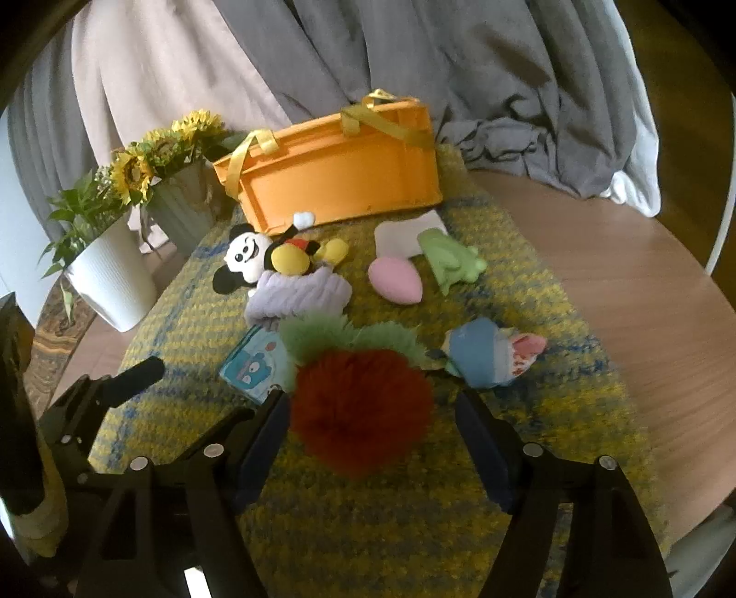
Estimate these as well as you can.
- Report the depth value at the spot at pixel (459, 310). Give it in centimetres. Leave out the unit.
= 21.5
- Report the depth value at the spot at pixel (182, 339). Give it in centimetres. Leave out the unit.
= 26.6
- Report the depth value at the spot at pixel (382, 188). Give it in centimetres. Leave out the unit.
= 33.7
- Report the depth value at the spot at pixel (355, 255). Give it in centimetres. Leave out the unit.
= 30.1
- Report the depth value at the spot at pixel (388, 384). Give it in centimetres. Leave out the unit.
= 12.4
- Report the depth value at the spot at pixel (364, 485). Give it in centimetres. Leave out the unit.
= 13.8
